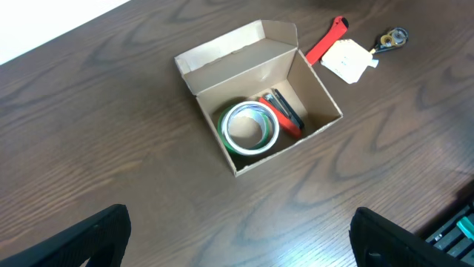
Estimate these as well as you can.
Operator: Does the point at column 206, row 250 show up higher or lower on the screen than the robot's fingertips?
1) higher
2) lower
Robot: 2)
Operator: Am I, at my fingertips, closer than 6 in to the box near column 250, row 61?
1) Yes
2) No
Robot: 2)
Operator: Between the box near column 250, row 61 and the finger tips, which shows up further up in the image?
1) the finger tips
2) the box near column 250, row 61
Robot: 2)
